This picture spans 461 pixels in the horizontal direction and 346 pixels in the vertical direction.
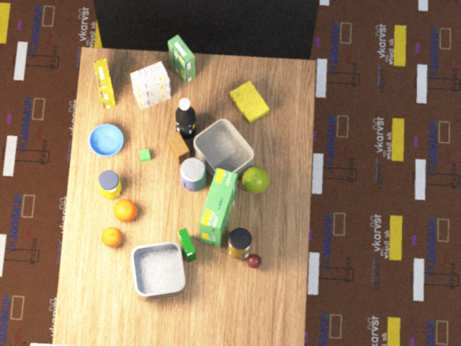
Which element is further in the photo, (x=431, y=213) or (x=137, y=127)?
(x=431, y=213)

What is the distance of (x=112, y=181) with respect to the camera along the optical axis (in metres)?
4.11

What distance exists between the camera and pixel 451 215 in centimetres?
491.9

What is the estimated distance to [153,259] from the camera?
4144 mm

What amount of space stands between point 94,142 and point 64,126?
0.79 m

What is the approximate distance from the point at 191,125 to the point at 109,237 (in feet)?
1.34

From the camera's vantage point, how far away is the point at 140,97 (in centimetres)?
419.5

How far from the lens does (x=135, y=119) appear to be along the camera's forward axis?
14.050ft

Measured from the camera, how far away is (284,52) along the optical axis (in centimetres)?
501.1

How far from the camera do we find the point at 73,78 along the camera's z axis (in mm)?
5065

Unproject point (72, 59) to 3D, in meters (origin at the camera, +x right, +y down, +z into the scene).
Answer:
(-0.572, -0.410, 5.088)

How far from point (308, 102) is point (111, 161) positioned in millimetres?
628

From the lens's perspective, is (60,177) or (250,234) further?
(60,177)

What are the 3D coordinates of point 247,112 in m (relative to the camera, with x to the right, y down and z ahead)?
(0.051, -0.184, 4.254)

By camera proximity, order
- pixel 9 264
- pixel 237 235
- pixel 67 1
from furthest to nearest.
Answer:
pixel 67 1 → pixel 9 264 → pixel 237 235

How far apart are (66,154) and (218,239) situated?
1079 millimetres

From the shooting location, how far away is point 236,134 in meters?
4.21
